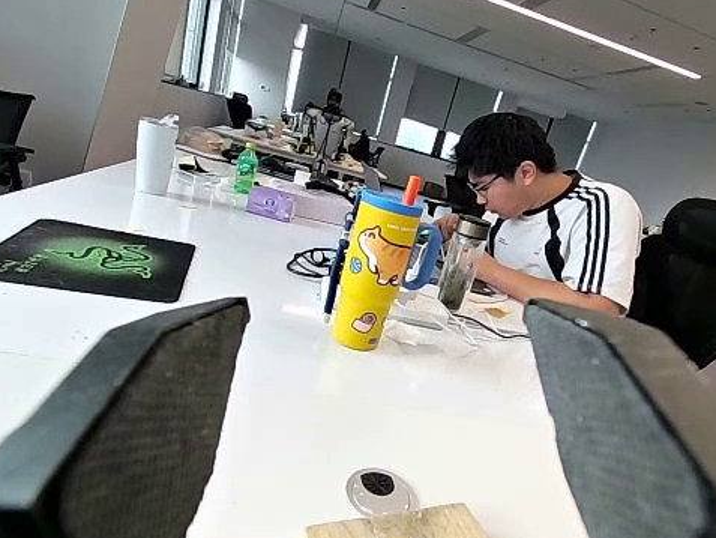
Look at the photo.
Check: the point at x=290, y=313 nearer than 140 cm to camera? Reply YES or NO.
YES
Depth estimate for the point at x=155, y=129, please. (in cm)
The depth is 106.6 cm.
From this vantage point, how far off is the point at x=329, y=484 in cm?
It's about 36.1 cm away.
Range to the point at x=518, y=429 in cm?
50.9 cm.
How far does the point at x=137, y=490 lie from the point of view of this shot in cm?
Close to 6.2 cm.
